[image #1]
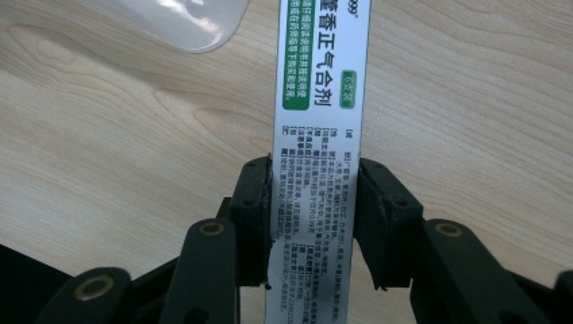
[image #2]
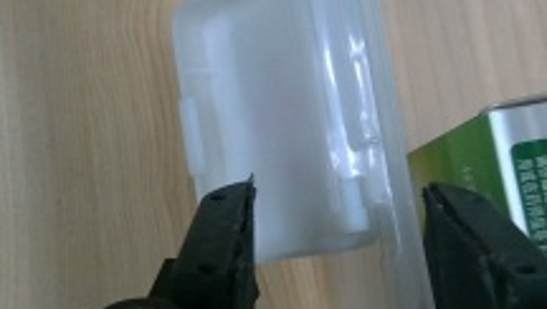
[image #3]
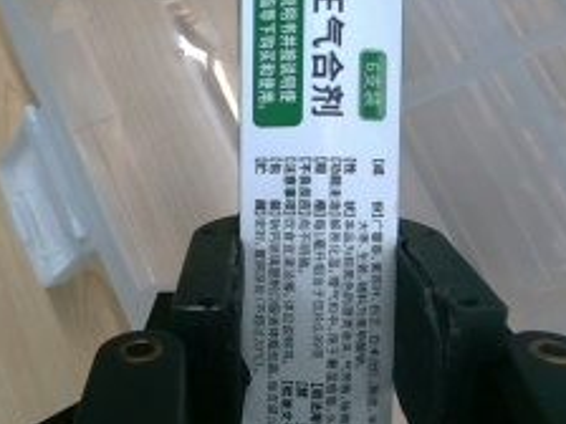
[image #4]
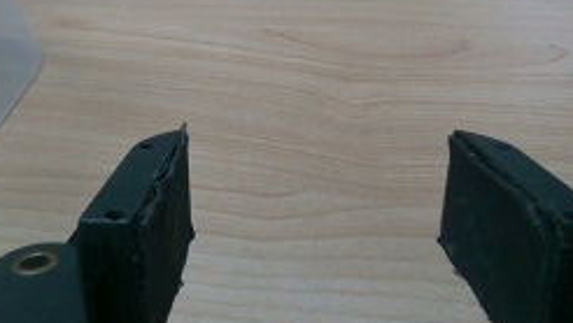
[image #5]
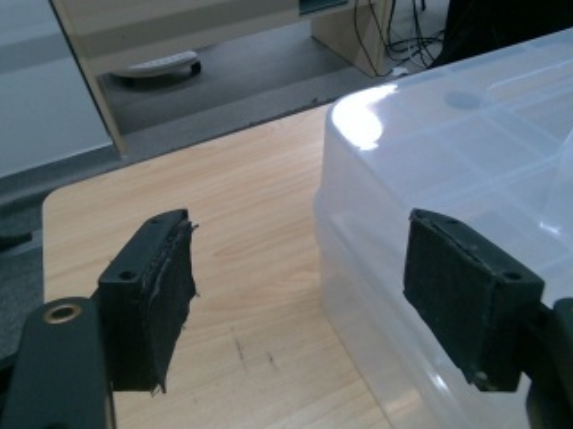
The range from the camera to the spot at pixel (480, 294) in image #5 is 7.6 cm.
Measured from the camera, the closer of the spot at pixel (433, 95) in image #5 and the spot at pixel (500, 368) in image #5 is the spot at pixel (500, 368) in image #5.
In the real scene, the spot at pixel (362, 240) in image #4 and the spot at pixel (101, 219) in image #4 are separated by 12.2 cm, point to point.
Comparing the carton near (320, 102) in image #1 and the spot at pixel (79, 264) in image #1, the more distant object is the spot at pixel (79, 264) in image #1.
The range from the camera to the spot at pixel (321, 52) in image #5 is 198.8 cm.
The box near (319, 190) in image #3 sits 9.5 cm from the camera.
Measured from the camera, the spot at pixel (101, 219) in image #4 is 7.0 cm away.
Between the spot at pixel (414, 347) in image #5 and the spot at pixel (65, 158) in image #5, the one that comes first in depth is the spot at pixel (414, 347) in image #5.
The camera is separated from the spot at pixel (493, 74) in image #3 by 35.9 cm.
